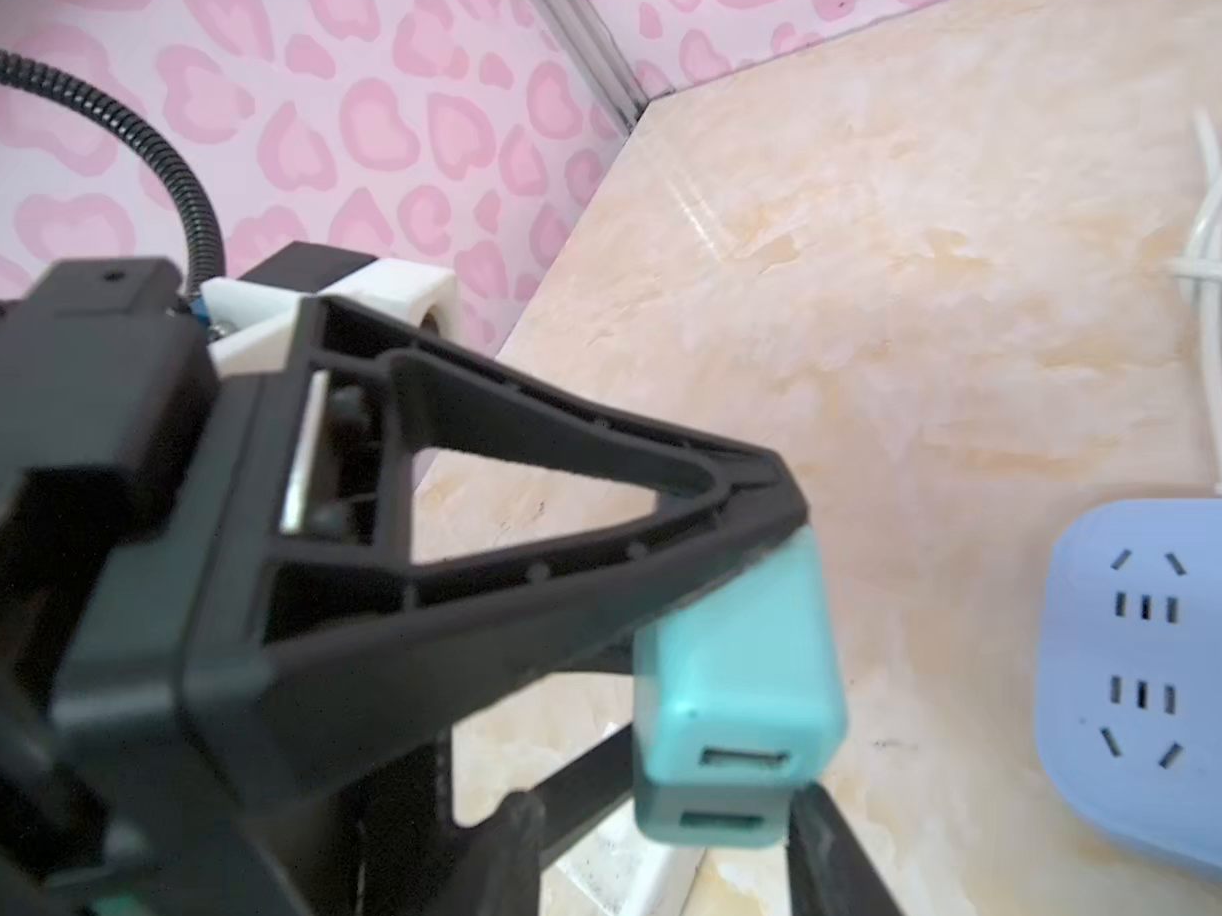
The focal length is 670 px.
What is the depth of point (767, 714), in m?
0.085
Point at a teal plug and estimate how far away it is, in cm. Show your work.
Position in the image: (738, 677)
Edges: (739, 575), (741, 846)
Span in pixels = sqrt((741 - 739)^2 + (846 - 575)^2) = 271 px
True span: about 3.7 cm
Distance from the camera = focal length * true span / span in pixels = 670 * 3.7 / 271 = 9.1 cm
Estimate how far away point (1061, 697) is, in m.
0.204
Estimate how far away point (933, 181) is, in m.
0.398
